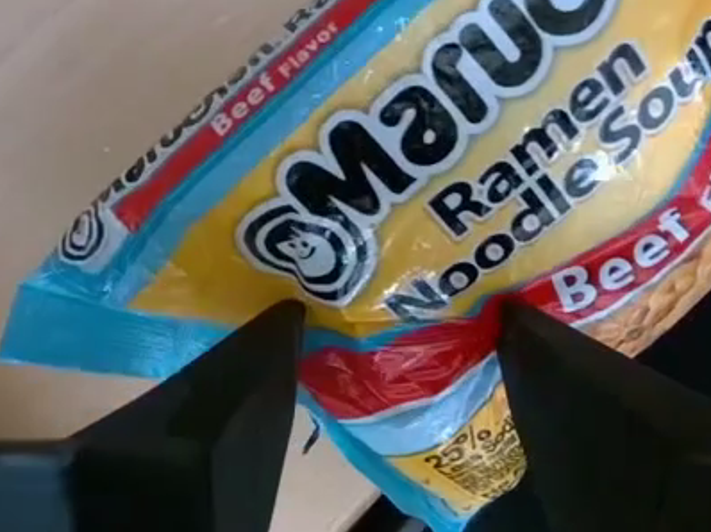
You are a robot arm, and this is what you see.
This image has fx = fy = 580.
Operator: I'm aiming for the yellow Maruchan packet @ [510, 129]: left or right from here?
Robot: right
